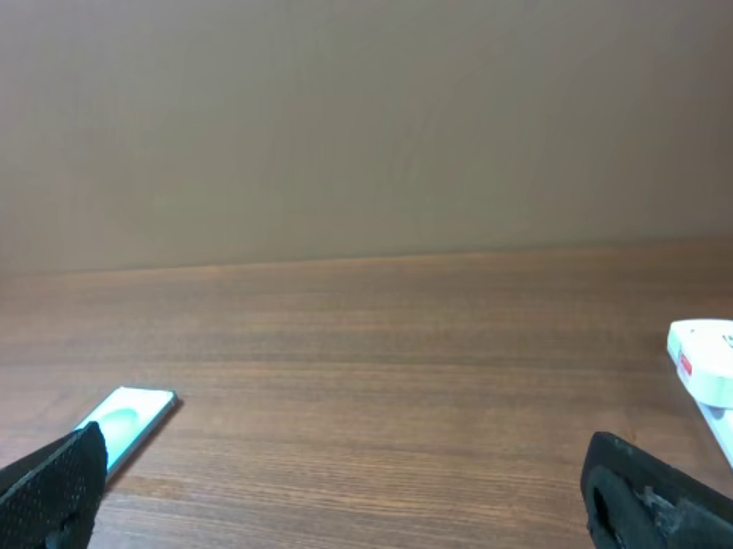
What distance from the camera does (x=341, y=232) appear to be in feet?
2.142

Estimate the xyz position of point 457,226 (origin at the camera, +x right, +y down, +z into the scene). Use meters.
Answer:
(0.112, -0.060, 0.621)

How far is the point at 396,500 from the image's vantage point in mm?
305

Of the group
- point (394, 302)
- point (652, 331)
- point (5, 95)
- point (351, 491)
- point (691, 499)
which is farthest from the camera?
point (5, 95)

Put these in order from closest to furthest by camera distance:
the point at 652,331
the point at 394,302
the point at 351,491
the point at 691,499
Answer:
the point at 691,499 → the point at 351,491 → the point at 652,331 → the point at 394,302

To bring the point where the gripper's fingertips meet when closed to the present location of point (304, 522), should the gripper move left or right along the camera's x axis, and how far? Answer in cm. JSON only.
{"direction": "left", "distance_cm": 3.3}

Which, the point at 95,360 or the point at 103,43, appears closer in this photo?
the point at 95,360

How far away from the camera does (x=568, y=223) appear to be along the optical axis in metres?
0.596

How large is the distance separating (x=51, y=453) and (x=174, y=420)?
355 mm

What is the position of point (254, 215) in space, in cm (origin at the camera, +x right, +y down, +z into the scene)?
(-15.2, -7.9, 66.4)

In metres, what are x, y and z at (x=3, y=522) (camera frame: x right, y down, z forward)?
(-0.050, 0.034, 0.065)

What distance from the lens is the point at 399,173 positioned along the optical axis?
23.78 inches

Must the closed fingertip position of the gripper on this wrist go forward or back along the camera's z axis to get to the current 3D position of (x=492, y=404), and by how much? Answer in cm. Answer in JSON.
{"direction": "forward", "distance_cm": 27.8}

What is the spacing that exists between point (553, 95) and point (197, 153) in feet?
1.425

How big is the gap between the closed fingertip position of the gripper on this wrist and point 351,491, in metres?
0.245

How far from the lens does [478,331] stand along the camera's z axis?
1.518 feet

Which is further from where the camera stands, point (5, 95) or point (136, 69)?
point (5, 95)

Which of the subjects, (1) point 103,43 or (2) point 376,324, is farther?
(1) point 103,43

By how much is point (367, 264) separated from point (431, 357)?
0.221m

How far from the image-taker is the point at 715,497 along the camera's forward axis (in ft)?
0.229

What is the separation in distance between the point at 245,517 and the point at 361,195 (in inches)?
16.20

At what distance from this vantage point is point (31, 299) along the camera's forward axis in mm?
684

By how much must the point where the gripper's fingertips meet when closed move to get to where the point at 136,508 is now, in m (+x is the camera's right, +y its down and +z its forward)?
(-0.149, 0.122, 0.228)

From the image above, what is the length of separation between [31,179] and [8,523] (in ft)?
2.599

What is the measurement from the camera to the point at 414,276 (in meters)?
0.583

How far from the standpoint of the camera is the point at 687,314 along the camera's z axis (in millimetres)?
445

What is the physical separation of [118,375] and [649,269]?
55.2 cm
